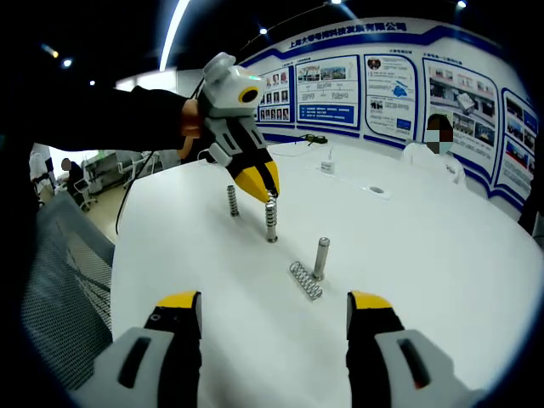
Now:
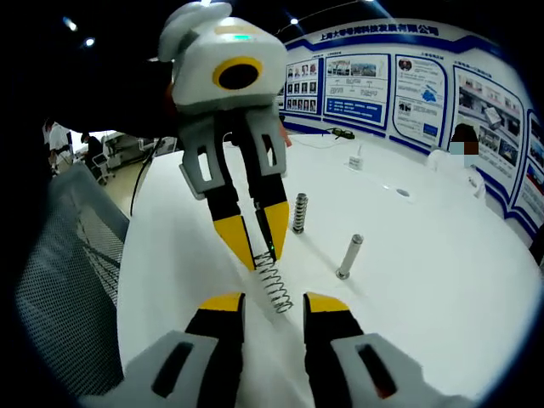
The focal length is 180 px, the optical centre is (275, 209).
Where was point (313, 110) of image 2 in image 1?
[286, 118]
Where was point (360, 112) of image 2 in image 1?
[333, 115]
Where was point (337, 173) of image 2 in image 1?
[310, 179]
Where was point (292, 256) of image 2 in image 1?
[269, 263]
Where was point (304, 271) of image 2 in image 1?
[280, 277]
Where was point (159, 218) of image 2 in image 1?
[142, 240]
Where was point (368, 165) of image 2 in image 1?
[340, 167]
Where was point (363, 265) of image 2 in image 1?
[338, 265]
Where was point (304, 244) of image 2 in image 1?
[280, 251]
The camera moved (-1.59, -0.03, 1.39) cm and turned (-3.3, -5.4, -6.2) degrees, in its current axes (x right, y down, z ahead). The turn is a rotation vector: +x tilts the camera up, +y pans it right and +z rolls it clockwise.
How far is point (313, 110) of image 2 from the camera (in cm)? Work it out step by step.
Match in image 1: (286, 118)
Lens distortion: too large to triangulate
Estimated depth ≈ 277.8 cm
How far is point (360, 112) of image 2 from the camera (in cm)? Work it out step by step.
Match in image 1: (333, 115)
Lens distortion: too large to triangulate
Estimated depth ≈ 198.4 cm
